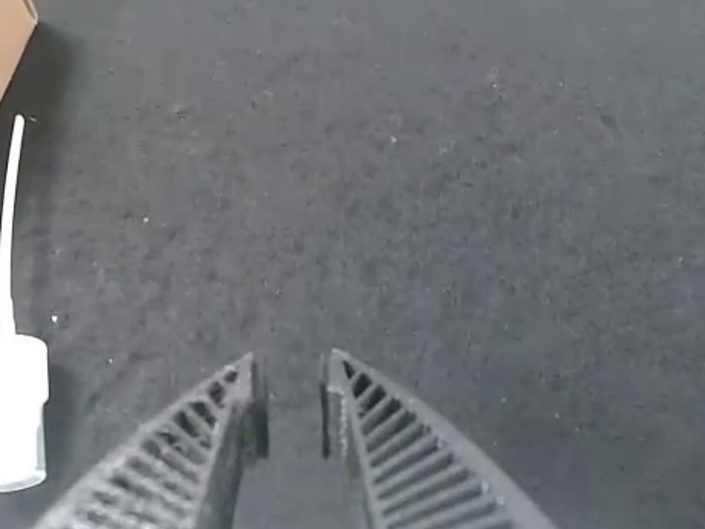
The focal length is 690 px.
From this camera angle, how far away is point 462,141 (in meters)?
0.25

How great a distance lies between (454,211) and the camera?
0.24 meters

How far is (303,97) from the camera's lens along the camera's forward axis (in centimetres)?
27.3

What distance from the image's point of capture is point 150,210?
0.25 m

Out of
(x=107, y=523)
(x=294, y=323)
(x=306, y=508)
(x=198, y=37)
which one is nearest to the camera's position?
(x=107, y=523)

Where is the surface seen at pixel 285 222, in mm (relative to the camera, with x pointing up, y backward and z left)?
(15, -241, 24)

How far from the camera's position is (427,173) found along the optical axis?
0.25 m

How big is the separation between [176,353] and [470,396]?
0.09m

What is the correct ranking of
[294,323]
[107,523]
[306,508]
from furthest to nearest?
1. [294,323]
2. [306,508]
3. [107,523]

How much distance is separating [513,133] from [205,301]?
125mm

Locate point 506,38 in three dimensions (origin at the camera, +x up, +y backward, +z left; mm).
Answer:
(89, -281, -61)

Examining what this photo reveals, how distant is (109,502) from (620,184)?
7.89 inches

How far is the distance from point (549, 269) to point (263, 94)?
0.13 meters

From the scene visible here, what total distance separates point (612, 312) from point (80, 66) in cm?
23.0

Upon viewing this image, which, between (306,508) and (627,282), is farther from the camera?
(627,282)

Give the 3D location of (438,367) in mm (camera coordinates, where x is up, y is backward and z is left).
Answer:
(-31, -209, -26)

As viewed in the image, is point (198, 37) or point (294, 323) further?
point (198, 37)

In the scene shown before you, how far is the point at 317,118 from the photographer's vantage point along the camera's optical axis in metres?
0.27

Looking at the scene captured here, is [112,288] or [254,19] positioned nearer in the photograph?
[112,288]

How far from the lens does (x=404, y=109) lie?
0.27 metres

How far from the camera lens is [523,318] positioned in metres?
0.22

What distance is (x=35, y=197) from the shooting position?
0.838 feet

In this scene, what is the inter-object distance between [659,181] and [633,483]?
0.10 metres
